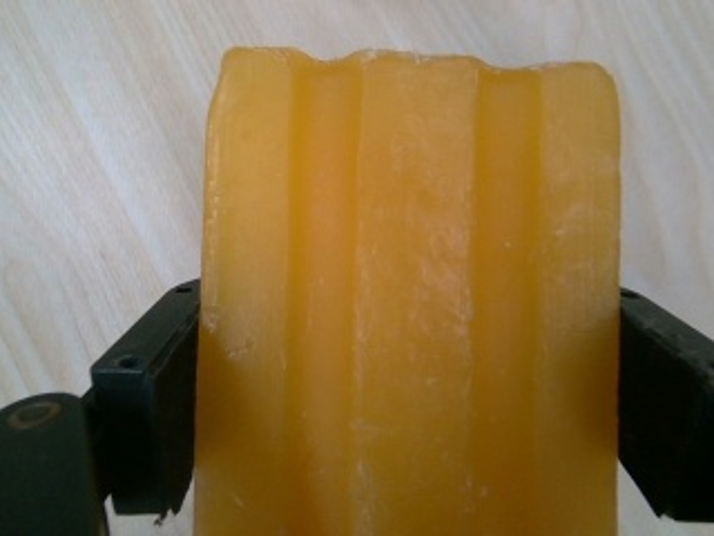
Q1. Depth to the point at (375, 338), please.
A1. 7.1 centimetres

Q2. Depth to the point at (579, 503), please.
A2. 7.2 centimetres

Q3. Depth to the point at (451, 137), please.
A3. 7.2 centimetres

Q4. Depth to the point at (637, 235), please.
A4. 15.2 centimetres

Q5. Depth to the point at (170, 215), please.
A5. 13.9 centimetres

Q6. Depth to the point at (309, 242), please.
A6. 7.2 centimetres

